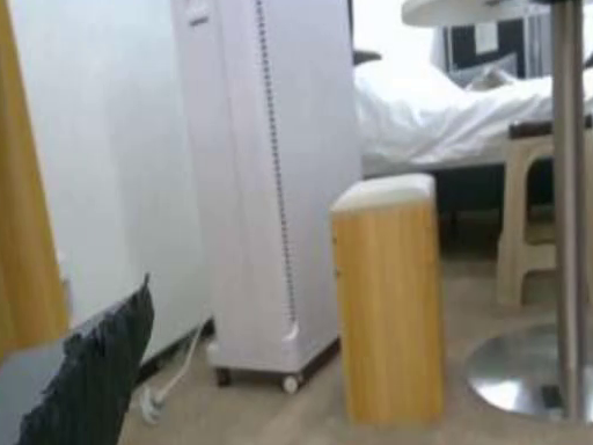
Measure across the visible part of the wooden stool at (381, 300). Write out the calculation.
Actual size ≈ 22.6 cm
Edges: (340, 303), (440, 297)
Apparent size = √((440 − 340)² + (303 − 297)²) = 100 px
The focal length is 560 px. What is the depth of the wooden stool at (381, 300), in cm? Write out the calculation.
Depth = focal length × actual size ÷ apparent size = 560 × 22.6 ÷ 100 = 126.6 cm
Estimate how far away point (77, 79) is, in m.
1.583
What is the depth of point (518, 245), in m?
1.828
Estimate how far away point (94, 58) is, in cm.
163.8
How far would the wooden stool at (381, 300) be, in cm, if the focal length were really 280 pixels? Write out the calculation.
Depth = focal length × actual size ÷ apparent size = 280 × 22.6 ÷ 100 = 63.3 cm
